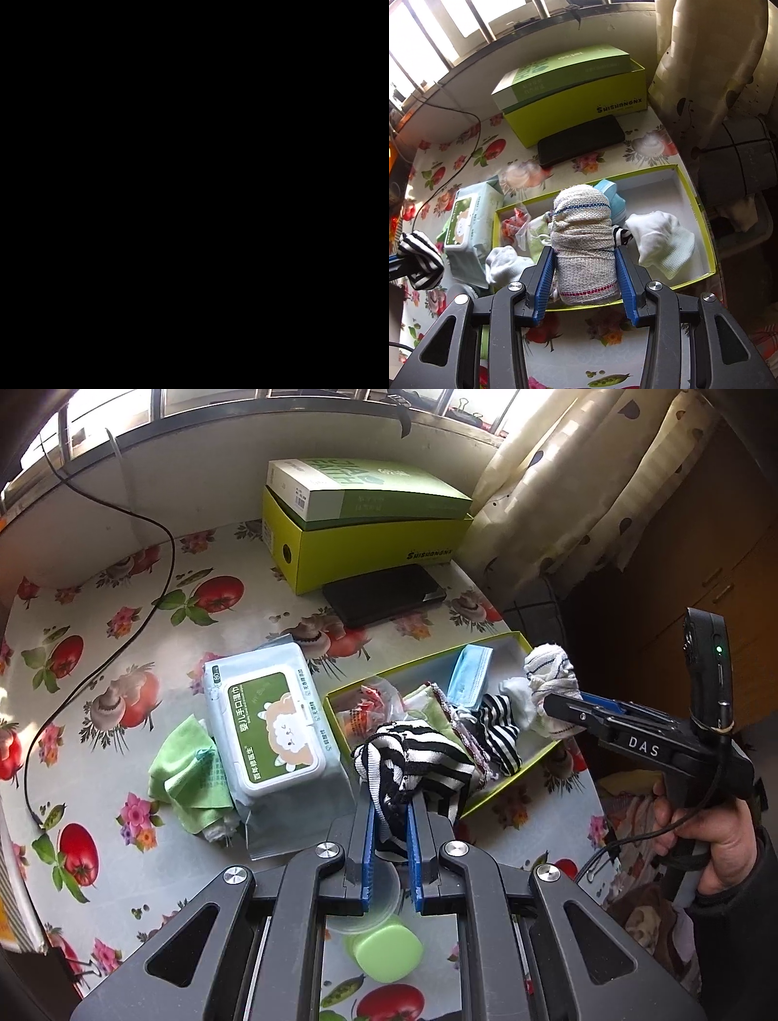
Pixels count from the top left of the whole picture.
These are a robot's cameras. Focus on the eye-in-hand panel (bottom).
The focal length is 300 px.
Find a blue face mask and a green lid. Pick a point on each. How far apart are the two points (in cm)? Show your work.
Blue face mask: at (469, 676), depth ≈ 30.0 cm
Green lid: at (390, 948), depth ≈ 16.8 cm
Difference in the image plane ≈ 22.5 cm
Depth difference = 30.0 - 16.8 = 13.2 cm
Distance = √(difference in the image plane² + depth difference²) = √(22.5² + 13.2²) = 26.1 cm
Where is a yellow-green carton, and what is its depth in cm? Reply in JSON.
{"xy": [370, 535], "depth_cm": 30.8}
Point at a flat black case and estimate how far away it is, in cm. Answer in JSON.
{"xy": [384, 594], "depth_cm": 36.6}
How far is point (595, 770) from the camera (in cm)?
90.3
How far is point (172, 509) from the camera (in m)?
0.266
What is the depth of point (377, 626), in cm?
35.2
